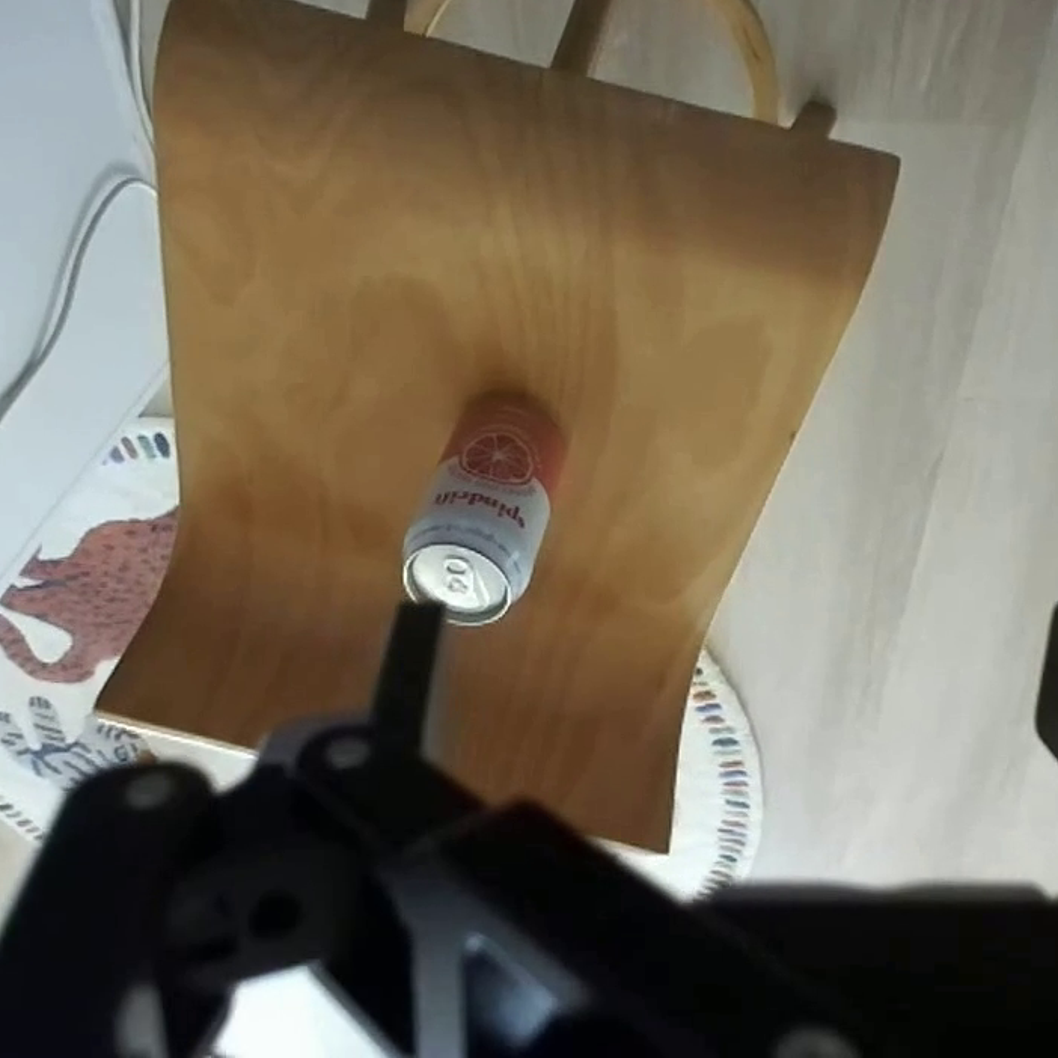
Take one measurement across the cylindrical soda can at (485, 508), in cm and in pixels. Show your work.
True size ~ 6.3 cm
Edges: (431, 484), (543, 534)
Size in the image = sqrt((543 - 431)**2 + (534 - 484)**2) = 123 px
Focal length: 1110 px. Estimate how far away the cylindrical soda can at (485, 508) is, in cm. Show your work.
Depth = focal length * true size / size in the image = 1110 * 6.3 / 123 = 56.9 cm
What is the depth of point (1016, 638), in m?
1.470
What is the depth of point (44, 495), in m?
1.070
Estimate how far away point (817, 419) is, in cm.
132.2
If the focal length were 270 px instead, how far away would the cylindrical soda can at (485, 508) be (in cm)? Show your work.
Depth = focal length * true size / size in the image = 270 * 6.3 / 123 = 13.8 cm
